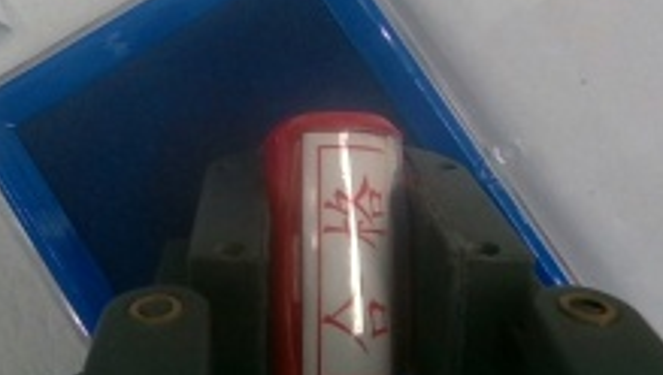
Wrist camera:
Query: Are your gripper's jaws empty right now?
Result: No, they are around a red cylindrical object.
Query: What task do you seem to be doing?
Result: Picking up or placing a red cylinder.
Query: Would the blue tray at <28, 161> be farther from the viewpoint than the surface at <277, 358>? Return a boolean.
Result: true
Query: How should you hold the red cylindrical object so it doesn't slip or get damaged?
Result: Grip its sides firmly but gently.
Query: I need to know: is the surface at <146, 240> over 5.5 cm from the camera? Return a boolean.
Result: true
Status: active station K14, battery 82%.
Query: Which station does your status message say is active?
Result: The active station is K14.
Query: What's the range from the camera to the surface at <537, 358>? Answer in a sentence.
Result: Relative to the camera, the surface at <537, 358> sits at a depth of 7.1 cm.
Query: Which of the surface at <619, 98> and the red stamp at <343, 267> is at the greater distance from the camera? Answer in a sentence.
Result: Of the surface at <619, 98> and the red stamp at <343, 267>, the one with the larger depth is the surface at <619, 98>.
